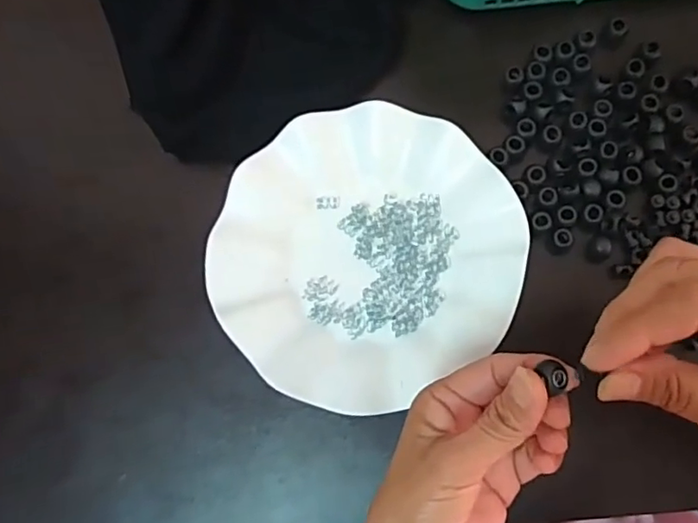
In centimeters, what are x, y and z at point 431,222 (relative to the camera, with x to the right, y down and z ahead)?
(5.3, -2.5, 36.4)

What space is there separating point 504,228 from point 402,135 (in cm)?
8.7

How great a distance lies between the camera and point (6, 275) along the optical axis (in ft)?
1.351

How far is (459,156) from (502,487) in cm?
19.5

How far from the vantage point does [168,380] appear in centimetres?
38.9

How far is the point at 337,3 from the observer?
37.1 cm

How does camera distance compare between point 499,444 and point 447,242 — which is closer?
point 499,444

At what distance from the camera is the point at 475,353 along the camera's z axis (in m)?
0.332

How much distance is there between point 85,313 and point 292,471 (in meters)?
0.172

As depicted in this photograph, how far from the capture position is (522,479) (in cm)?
28.5

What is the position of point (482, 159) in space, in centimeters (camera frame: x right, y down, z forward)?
(8.3, -6.3, 35.1)

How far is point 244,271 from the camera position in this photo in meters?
0.370

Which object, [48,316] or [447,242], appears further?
[48,316]

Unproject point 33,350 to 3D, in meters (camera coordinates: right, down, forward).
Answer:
(-0.196, 0.057, 0.398)

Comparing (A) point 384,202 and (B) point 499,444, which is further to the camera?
(A) point 384,202

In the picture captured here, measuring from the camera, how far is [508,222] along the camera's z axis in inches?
13.54

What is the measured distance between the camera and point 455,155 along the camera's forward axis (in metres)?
0.356

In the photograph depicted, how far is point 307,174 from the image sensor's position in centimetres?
37.8

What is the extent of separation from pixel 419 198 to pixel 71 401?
253 mm

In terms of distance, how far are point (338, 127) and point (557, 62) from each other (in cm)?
14.9

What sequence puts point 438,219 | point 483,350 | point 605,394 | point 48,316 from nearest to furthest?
point 605,394, point 483,350, point 438,219, point 48,316

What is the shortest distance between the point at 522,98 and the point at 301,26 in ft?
0.482

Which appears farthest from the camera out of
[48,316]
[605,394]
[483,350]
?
[48,316]
